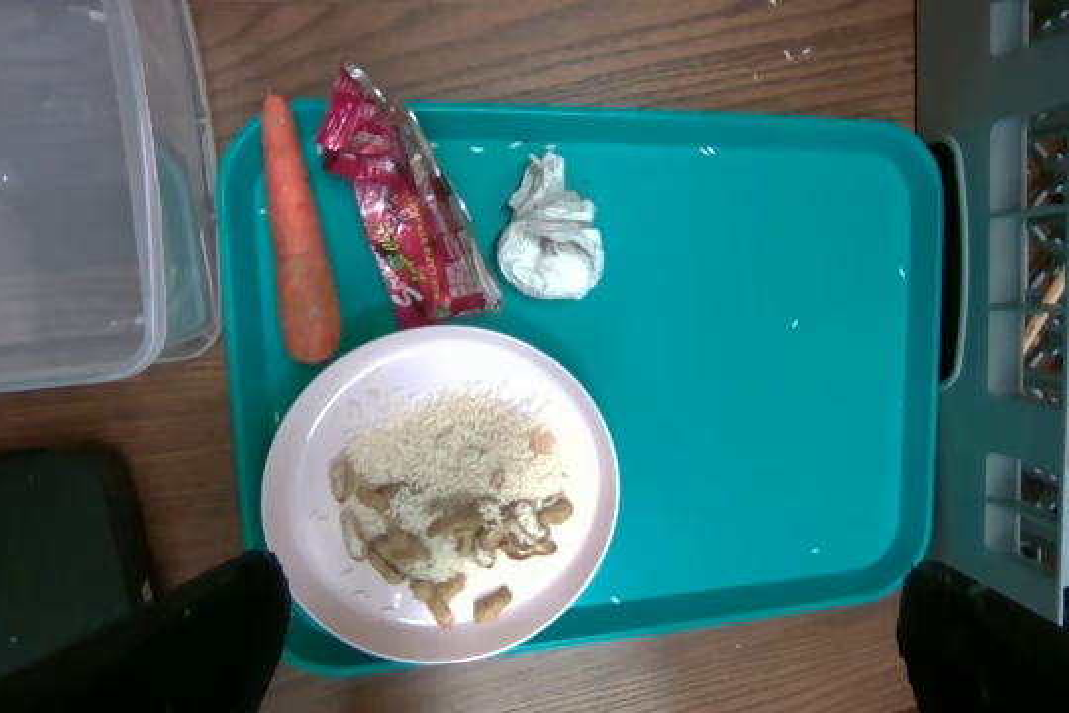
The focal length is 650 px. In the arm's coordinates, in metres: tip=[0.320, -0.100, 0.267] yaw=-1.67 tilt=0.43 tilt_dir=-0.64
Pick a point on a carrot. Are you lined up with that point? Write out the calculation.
Carrot: at (305, 278)
Spot straight below the gripper: (480, 377)
Error right in the image ≈ -0.085 m
Error up in the image ≈ 0.052 m
Image right, in the arm's axes = (cos(yaw), sin(yaw)) = (cos(-1.67), sin(-1.67)) = (-0.099, -0.995)
Image up, in the arm's axes = (-sin(yaw), cos(yaw)) = (0.995, -0.099)
Move = error right × image right + error up × image up = -0.085 × (-0.099, -0.995) + 0.052 × (0.995, -0.099) = (0.060, 0.079) m
Goal = tip + move = (0.320, -0.100) + (0.060, 0.079) = (0.380, -0.021) m
Distance to move = √(0.060² + 0.079²) = 0.099 m
Lined up (within 0.02 m)? 0.099 ≥ 0.02, so no
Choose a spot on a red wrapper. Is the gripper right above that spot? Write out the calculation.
Red wrapper: at (377, 151)
Spot straight below the gripper: (480, 377)
Error right in the image ≈ -0.050 m
Error up in the image ≈ 0.111 m
Image right, in the arm's axes = (cos(yaw), sin(yaw)) = (cos(-1.67), sin(-1.67)) = (-0.099, -0.995)
Image up, in the arm's axes = (-sin(yaw), cos(yaw)) = (0.995, -0.099)
Move = error right × image right + error up × image up = -0.050 × (-0.099, -0.995) + 0.111 × (0.995, -0.099) = (0.115, 0.039) m
Goal = tip + move = (0.320, -0.100) + (0.115, 0.039) = (0.435, -0.061) m
Distance to move = √(0.115² + 0.039²) = 0.121 m
Lined up (within 0.02 m)? 0.121 ≥ 0.02, so no
